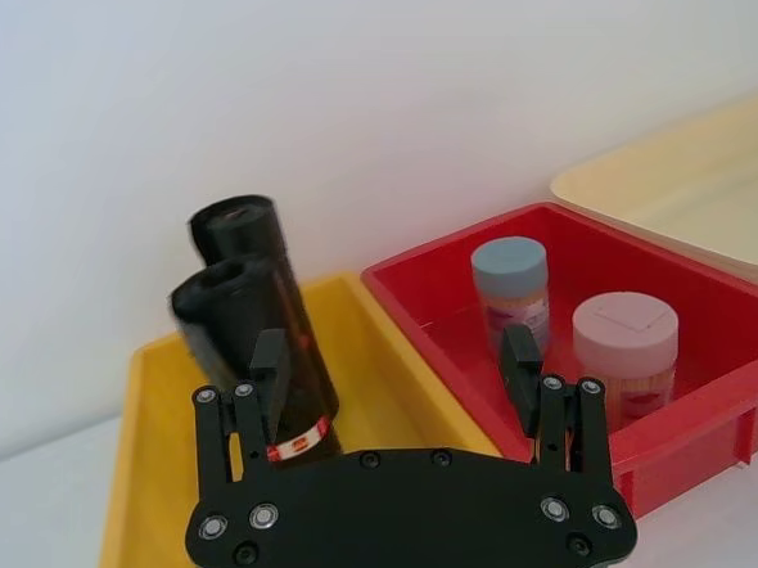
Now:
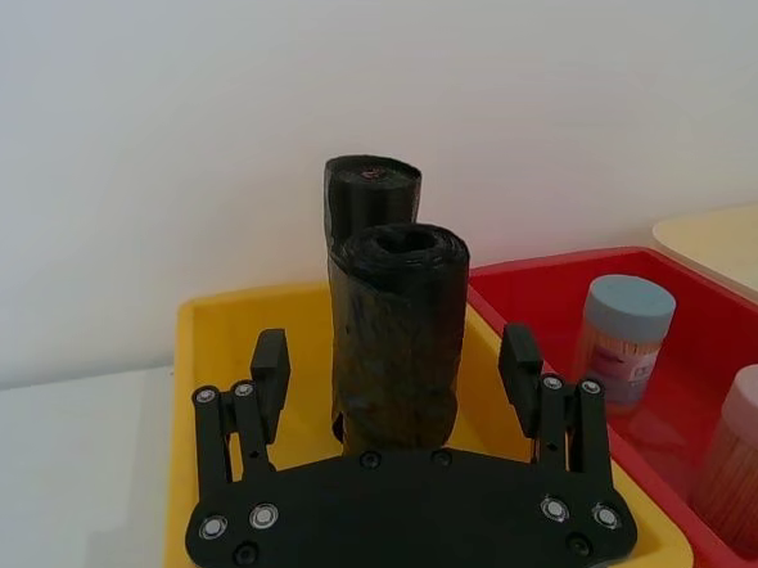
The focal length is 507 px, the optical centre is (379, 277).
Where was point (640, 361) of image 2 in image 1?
[527, 312]
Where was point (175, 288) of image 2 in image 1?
[130, 340]
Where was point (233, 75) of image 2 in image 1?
[119, 154]
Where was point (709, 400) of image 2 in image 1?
hidden
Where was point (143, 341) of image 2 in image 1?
[118, 390]
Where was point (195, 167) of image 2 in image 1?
[113, 237]
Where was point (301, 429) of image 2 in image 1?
hidden
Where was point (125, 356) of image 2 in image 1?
[107, 406]
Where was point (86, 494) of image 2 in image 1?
[82, 527]
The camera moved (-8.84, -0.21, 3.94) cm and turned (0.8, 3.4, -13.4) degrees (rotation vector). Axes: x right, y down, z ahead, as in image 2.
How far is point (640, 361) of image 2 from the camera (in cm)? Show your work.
Match in image 1: (527, 312)
Lens distortion: small
Without the rotation = (527, 312) rotated by (-0.8, -3.4, 13.4) degrees = (483, 348)
Disparity in x = 483 - 640 = -157 px
Pixels from centre = 483 - 379 = 104 px
Depth = (focal length * move right - pixels from centre * move ahead) / disparity = (507 * (-8.84) - 104 * 3.94) / (-157) = (-4481.88 - 409.76) / (-157) = -4891.64 / (-157) = 31.2 cm
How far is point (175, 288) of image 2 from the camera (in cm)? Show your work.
Match in image 1: (130, 340)
Lens distortion: small
Without the rotation = (130, 340) rotated by (-0.8, -3.4, 13.4) degrees = (82, 284)
Disparity in x = 82 - 175 = -93 px
Pixels from centre = 82 - 379 = -297 px
Depth = (focal length * move right - pixels from centre * move ahead) / disparity = (507 * (-8.84) - (-297) * 3.94) / (-93) = (-4481.88 - (-1170.18)) / (-93) = -3311.7 / (-93) = 35.6 cm
